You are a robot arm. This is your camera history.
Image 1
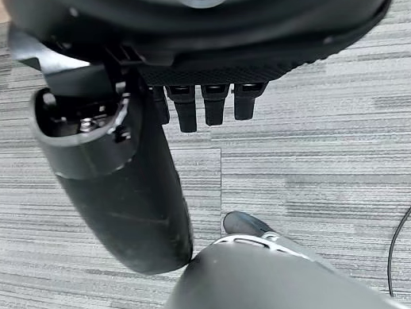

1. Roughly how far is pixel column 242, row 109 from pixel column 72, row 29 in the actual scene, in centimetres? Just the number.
10.8
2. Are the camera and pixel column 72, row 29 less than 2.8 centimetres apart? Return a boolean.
False
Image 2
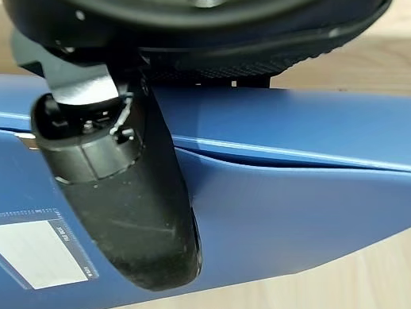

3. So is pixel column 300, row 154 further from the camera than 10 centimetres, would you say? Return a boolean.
False
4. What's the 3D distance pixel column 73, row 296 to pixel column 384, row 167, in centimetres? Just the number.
21.3
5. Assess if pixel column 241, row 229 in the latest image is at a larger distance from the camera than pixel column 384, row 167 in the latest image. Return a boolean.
True
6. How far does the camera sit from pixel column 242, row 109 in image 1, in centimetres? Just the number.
14.2
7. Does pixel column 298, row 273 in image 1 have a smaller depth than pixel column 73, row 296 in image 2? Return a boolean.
True
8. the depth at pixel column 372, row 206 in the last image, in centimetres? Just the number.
9.4
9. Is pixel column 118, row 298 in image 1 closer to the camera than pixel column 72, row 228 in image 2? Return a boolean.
False
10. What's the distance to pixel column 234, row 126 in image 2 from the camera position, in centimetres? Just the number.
7.8
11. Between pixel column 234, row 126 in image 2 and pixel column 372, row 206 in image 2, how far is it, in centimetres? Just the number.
6.2
